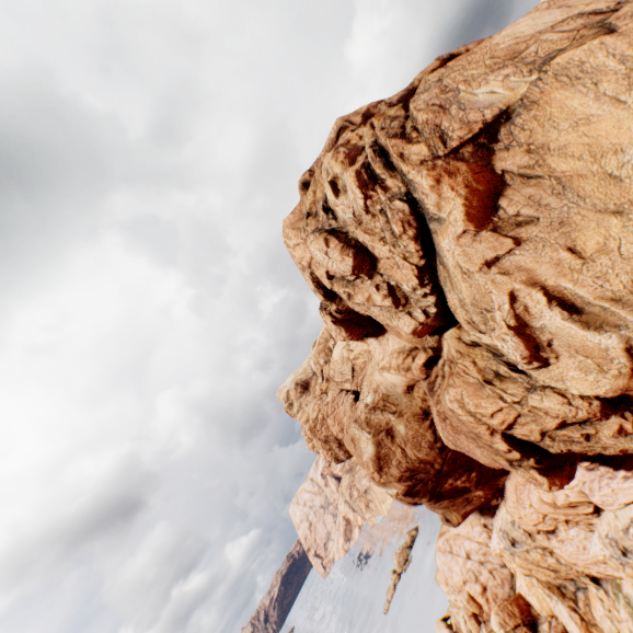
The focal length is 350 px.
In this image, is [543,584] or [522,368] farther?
[543,584]

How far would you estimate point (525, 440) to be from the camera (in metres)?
18.1

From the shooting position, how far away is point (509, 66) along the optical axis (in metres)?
16.7

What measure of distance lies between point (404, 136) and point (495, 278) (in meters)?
9.51

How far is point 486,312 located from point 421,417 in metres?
14.6

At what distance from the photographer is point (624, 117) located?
41.7ft

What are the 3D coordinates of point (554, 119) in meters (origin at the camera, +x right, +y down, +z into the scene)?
(10.28, -8.42, 14.76)

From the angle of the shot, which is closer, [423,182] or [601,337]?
[601,337]

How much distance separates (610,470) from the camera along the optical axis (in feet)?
64.6

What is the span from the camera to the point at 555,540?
25529 mm

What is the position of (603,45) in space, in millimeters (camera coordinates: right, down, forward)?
(11274, -10565, 13364)

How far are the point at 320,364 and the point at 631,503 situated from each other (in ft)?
207

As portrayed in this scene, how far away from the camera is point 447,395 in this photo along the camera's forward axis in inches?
738

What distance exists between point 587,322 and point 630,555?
18.8 m

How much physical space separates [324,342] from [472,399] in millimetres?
60934

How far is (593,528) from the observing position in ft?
77.4

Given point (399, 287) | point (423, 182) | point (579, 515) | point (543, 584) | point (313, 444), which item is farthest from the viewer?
point (313, 444)

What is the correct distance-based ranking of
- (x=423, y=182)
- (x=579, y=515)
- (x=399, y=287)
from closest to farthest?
1. (x=423, y=182)
2. (x=399, y=287)
3. (x=579, y=515)

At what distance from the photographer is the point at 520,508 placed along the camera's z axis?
87.9ft

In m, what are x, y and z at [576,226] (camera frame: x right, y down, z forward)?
(10.27, -3.56, 13.62)

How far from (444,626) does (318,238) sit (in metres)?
46.6

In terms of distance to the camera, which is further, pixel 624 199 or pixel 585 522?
pixel 585 522

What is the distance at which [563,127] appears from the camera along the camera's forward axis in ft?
47.3
